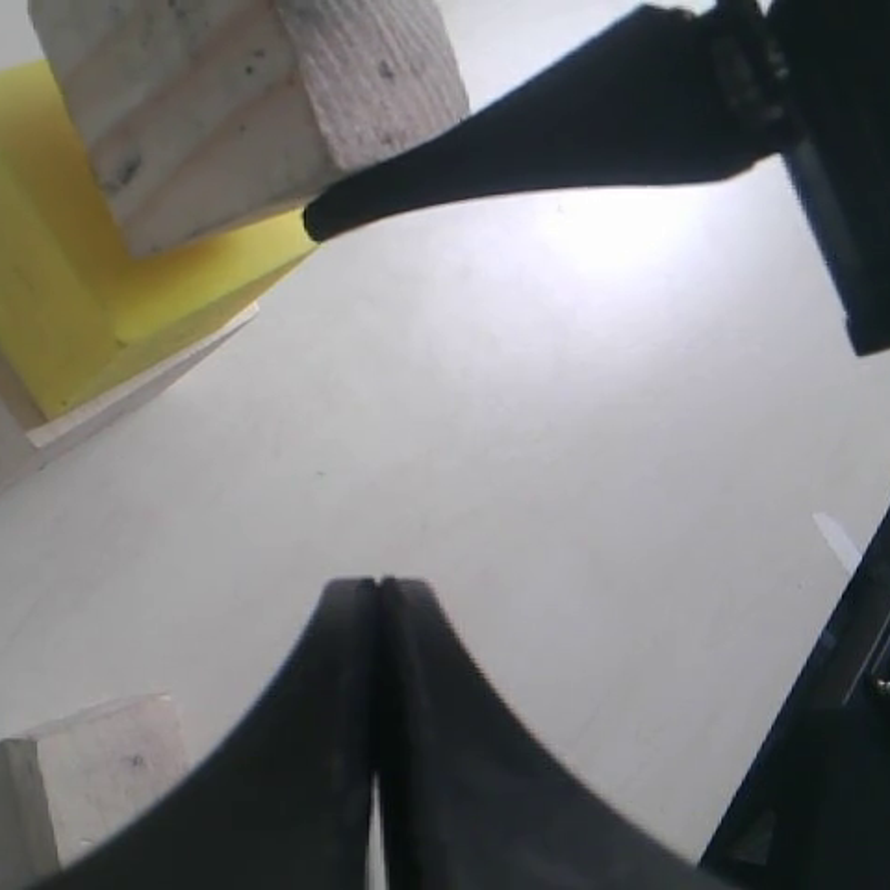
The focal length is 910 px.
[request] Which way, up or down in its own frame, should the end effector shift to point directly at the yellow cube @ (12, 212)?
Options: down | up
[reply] up
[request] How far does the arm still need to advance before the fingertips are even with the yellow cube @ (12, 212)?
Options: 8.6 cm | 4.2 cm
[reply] 8.6 cm
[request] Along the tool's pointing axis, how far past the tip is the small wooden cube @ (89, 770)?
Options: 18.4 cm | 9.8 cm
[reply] 9.8 cm
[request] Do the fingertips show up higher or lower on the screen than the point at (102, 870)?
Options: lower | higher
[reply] higher
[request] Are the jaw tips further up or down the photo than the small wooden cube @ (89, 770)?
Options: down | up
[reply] up
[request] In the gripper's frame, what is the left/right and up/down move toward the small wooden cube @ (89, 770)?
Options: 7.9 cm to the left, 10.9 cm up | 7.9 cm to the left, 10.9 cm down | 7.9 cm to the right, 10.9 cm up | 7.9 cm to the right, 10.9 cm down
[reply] 7.9 cm to the left, 10.9 cm down
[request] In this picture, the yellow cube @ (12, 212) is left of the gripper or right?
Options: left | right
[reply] left
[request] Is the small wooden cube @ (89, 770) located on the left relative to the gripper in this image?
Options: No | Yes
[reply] Yes
